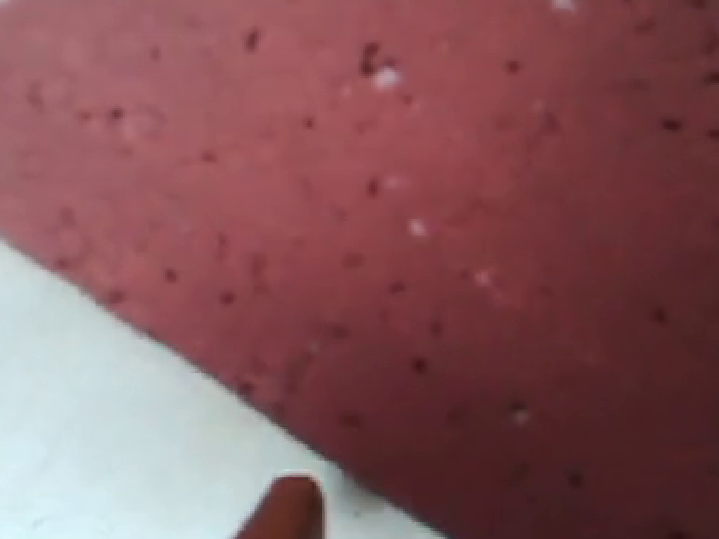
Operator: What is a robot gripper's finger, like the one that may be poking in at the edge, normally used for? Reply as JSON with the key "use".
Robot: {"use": "gripping and holding objects"}
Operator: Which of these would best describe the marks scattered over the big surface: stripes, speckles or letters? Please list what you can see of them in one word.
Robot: Speckles
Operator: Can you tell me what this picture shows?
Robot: It is a blurry close-up of a reddish surface with dark and white specks, next to a pale area at the lower left where a reddish-brown tip pokes in from the bottom edge.
Operator: What distance separates the point at (536, 171) from the camera, in millimeters? A rough figure will do.
Robot: 81 mm
Operator: Could you tell me how far apart pixel (672, 48) and pixel (86, 216) really are, in millimeters? A rough figure will do.
Robot: 53 mm
Operator: Estimate the true distance between pixel (57, 250) and the point at (536, 171). Give it in millimeters. A rough figure will do.
Robot: 43 mm
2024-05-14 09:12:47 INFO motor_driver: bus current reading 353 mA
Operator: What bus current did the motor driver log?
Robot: The motor driver logged a bus current of 353 mA.
Operator: how far away is pixel (636, 135) from the camera in this shot
Give it in millimeters. A rough figure will do.
Robot: 80 mm
